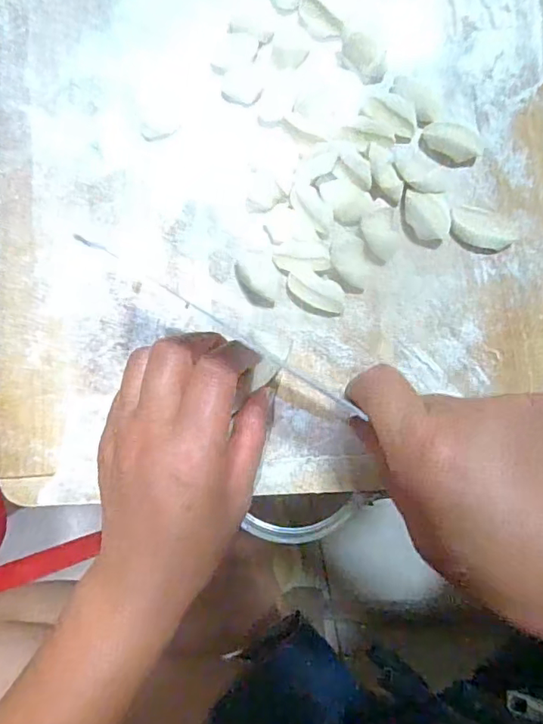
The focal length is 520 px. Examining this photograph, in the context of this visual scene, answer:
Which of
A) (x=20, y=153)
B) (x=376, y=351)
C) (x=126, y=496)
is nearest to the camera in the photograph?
(x=126, y=496)

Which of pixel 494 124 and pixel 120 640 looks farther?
pixel 494 124

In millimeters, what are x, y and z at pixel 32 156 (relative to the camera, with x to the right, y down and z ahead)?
(-148, -128, 323)

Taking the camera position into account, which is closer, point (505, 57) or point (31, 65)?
point (505, 57)

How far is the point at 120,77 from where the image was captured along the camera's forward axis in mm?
325

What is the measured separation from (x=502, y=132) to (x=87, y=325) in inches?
10.37

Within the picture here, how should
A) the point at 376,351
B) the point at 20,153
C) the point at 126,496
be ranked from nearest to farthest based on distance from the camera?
the point at 126,496, the point at 376,351, the point at 20,153

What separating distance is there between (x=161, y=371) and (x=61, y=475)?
111 millimetres

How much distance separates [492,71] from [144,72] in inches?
8.20

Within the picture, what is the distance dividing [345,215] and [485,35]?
13.7 cm

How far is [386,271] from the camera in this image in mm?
293

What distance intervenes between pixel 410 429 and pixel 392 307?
0.406 ft

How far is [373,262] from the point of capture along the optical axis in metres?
0.293

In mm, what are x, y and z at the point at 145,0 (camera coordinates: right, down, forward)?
(-79, -228, 329)

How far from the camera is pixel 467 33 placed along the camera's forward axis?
0.997 feet

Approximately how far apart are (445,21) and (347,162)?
0.107 m

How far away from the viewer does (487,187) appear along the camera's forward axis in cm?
29.3

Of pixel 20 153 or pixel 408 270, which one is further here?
pixel 20 153

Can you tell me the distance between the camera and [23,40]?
0.335 m

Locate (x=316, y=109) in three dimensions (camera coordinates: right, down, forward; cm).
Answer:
(2.6, -14.7, 30.4)

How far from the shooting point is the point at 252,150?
1.014 ft

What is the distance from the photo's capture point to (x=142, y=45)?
12.85 inches

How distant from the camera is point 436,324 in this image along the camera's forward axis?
28.9 cm
